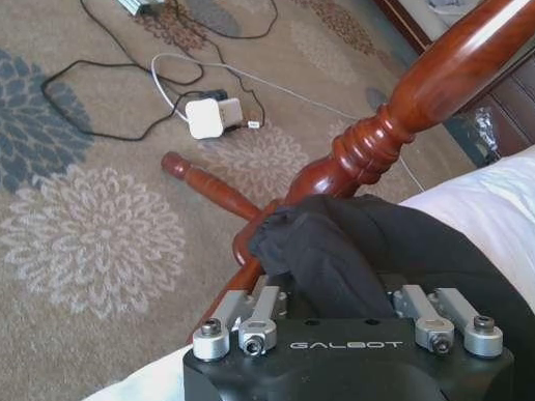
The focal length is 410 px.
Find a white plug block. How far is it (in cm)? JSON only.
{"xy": [209, 116], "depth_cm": 109.6}
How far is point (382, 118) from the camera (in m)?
0.64
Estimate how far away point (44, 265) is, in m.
0.70
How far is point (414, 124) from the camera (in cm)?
62.2
